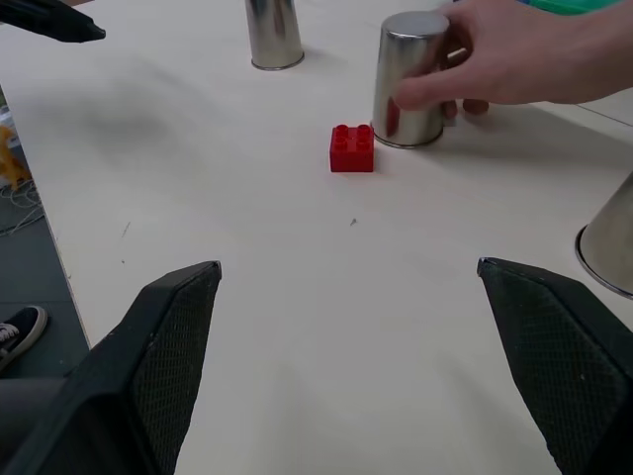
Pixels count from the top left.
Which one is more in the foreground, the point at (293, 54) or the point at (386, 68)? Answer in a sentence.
The point at (386, 68) is closest.
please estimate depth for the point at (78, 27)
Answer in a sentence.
I'd say 300 millimetres.
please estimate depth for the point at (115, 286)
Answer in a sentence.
The camera is 242 millimetres from the point at (115, 286).
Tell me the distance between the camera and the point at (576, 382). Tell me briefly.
Looks like 66 millimetres.
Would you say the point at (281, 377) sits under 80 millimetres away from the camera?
no
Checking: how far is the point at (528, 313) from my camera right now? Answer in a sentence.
That's 80 millimetres.
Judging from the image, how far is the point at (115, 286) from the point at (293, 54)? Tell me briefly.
Looks like 309 millimetres.
